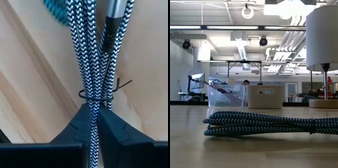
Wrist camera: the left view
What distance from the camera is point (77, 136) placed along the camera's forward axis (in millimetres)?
62

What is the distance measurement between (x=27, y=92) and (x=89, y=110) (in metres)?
0.061

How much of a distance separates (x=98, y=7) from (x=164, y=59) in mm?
51

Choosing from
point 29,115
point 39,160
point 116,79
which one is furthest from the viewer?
point 29,115

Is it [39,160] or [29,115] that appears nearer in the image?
[39,160]

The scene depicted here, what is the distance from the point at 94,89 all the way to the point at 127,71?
2.4 centimetres

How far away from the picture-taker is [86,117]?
0.267ft

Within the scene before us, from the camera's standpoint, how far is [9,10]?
0.102 m

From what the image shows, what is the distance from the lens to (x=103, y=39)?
0.289 ft

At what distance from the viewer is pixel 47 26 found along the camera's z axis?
10.0 centimetres

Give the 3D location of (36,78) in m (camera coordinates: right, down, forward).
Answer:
(-0.037, -0.004, 0.118)

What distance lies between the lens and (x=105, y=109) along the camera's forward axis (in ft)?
0.306

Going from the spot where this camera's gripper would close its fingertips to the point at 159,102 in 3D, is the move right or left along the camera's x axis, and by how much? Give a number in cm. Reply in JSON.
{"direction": "right", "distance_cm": 4.3}

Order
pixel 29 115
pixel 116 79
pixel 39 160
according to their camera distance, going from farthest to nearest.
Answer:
pixel 29 115 > pixel 116 79 > pixel 39 160

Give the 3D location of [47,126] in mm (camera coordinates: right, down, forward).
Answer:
(-33, 38, 135)

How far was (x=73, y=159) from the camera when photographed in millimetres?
35

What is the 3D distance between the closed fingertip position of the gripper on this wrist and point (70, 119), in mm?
28

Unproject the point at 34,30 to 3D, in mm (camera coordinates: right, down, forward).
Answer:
(-34, -37, 103)

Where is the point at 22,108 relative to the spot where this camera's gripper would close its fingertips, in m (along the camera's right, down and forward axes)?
(-0.062, 0.003, 0.024)

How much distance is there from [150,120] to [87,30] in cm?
7.8

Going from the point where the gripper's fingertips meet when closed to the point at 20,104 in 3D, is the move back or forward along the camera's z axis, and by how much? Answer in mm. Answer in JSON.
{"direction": "forward", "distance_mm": 23}

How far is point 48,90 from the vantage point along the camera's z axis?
0.119 m

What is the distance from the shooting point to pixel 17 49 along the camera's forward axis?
0.367 feet

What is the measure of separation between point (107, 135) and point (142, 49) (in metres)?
0.056

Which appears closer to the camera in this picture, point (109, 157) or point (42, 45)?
point (109, 157)

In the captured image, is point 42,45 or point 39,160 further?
point 42,45
